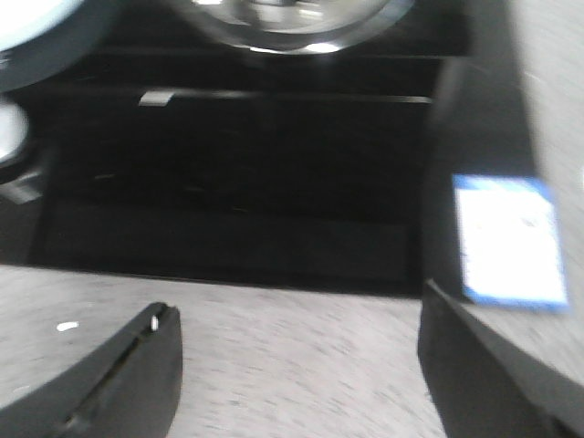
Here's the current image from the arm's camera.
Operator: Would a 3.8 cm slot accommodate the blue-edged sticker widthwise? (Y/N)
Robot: N
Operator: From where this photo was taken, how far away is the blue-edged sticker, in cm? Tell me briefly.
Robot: 24 cm from the camera.
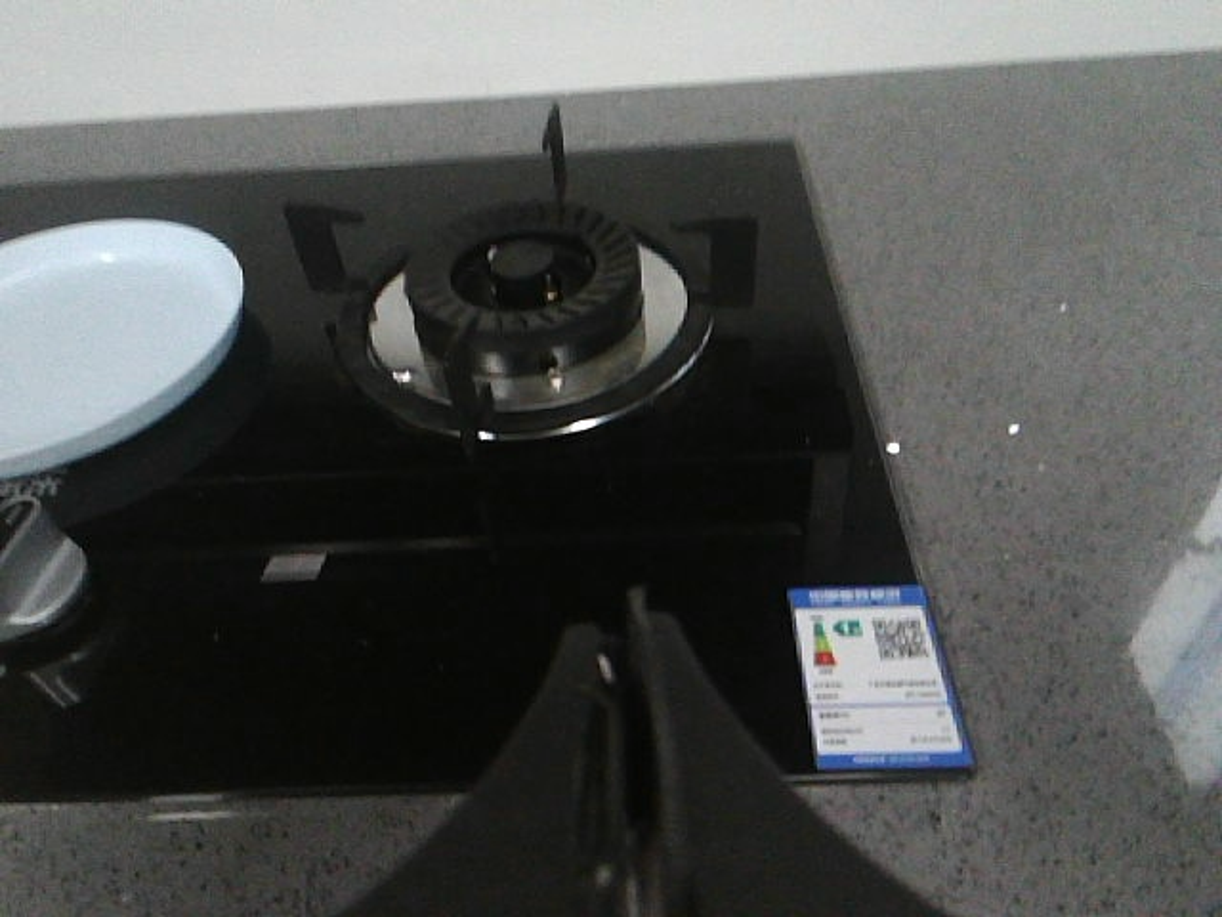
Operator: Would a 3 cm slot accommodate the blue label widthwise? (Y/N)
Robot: N
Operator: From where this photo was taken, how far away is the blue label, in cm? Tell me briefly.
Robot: 31 cm from the camera.
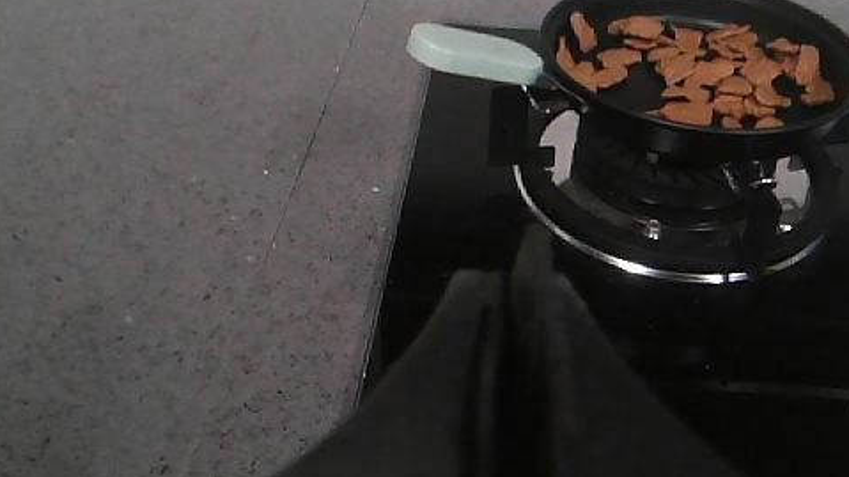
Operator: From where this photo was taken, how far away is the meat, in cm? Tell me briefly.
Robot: 46 cm from the camera.
